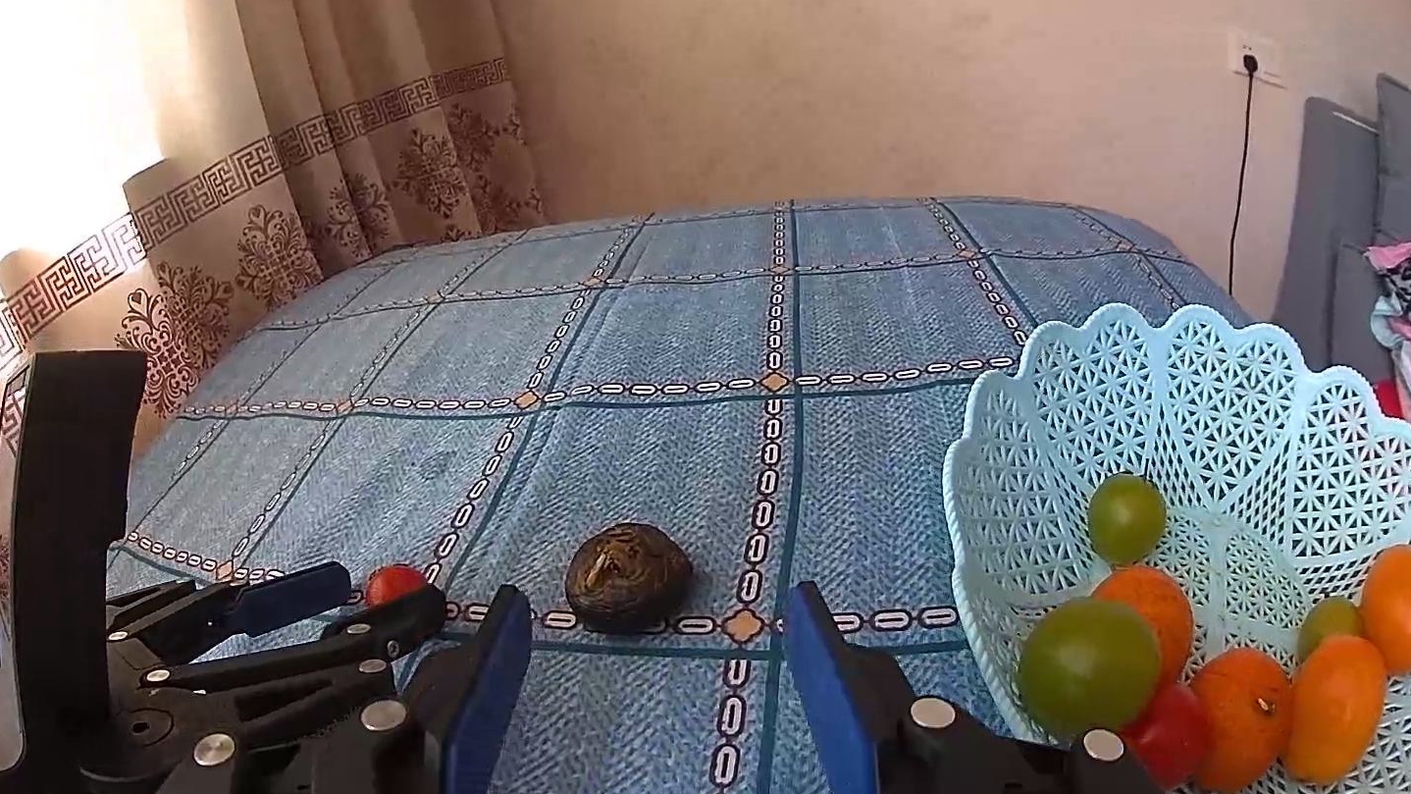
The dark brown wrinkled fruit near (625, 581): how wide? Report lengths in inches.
Something like 1.6 inches.

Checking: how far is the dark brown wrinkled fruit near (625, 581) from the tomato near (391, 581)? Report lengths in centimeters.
Straight line: 8.9 centimeters.

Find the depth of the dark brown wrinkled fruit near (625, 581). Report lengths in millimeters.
I'd estimate 186 millimeters.

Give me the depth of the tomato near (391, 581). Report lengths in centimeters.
That's 20.2 centimeters.

